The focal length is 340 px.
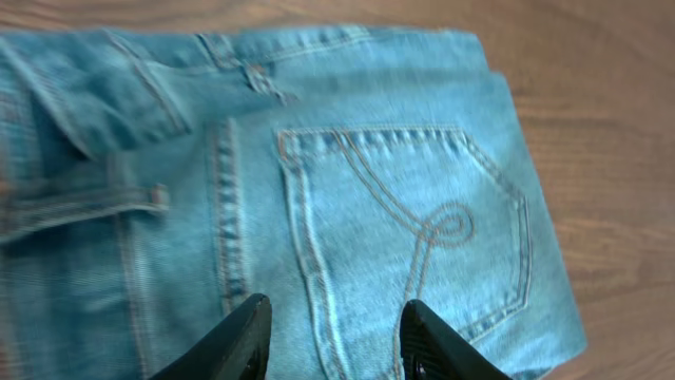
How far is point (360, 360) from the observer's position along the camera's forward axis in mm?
166

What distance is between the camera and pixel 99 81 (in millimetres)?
131

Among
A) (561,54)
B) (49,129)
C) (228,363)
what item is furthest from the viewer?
(561,54)

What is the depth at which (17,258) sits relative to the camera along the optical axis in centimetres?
11.3

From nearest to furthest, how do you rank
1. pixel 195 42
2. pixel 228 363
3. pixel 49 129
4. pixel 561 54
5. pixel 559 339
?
pixel 228 363, pixel 49 129, pixel 195 42, pixel 559 339, pixel 561 54

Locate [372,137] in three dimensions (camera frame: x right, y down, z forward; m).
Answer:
(0.019, -0.029, 0.186)

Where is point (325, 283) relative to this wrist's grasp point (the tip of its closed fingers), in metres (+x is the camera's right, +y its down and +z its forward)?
(-0.005, 0.010, 0.066)

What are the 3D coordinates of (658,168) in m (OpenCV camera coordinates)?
(0.413, -0.029, 0.437)

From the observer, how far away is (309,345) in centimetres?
15.8

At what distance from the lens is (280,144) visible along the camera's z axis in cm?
16.4

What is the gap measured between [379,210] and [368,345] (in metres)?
0.067

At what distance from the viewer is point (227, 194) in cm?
14.8

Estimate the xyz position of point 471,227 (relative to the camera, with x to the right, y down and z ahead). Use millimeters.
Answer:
(75, 21, 193)

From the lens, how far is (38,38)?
124 millimetres

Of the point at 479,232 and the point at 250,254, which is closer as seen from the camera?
the point at 250,254

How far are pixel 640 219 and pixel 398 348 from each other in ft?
1.393

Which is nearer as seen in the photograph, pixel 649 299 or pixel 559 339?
pixel 559 339

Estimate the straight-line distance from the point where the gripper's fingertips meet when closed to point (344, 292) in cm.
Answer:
7.1

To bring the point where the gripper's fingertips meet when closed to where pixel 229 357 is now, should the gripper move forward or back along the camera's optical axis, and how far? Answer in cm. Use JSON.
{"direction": "back", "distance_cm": 3.3}

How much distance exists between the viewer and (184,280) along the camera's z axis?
5.32 inches

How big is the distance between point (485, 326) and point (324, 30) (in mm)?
195

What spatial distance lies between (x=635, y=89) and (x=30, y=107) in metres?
0.562

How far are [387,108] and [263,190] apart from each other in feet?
0.282

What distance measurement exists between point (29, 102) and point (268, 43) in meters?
0.113

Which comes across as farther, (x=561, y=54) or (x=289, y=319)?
(x=561, y=54)

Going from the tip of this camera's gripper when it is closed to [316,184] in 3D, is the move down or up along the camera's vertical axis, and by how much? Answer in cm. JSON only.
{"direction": "up", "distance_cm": 3.7}

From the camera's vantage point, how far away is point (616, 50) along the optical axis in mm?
393
